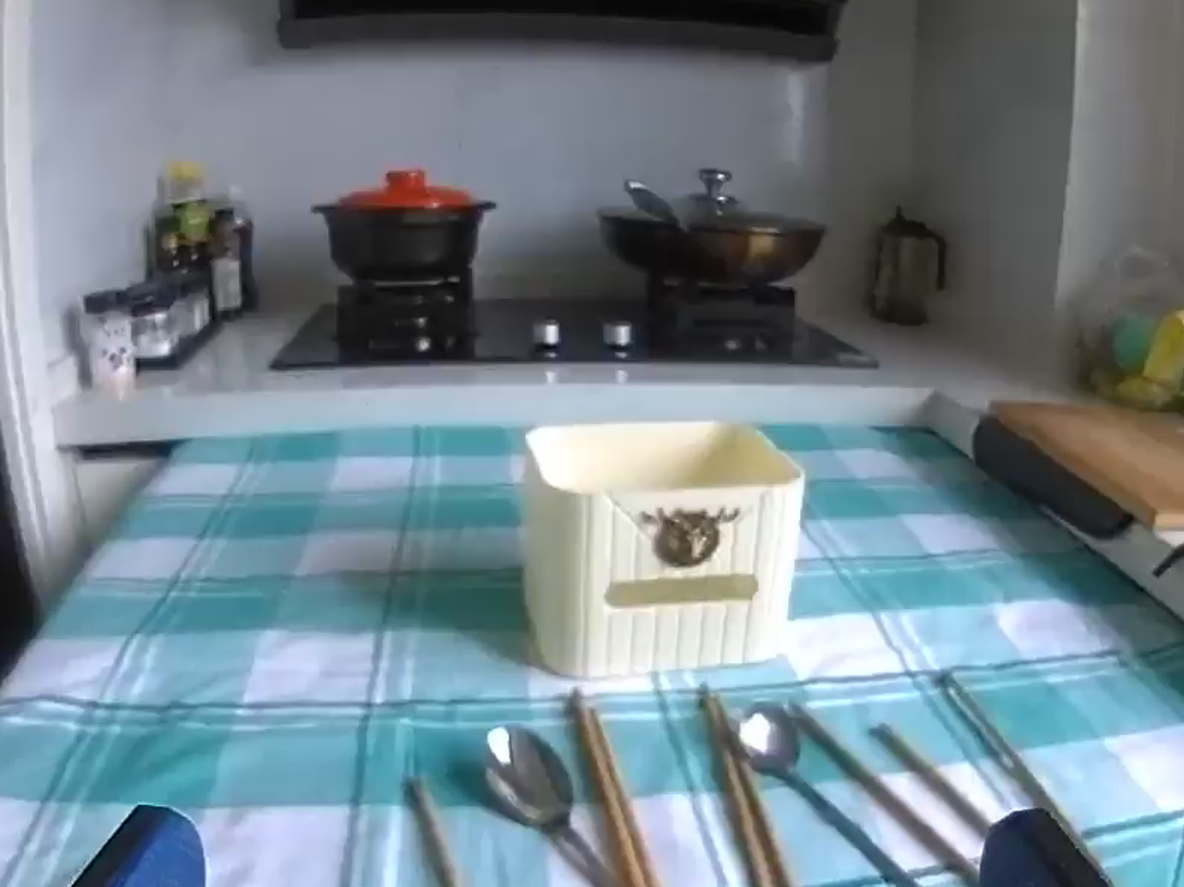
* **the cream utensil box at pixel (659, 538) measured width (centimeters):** 16.8
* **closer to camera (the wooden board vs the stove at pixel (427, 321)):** wooden board
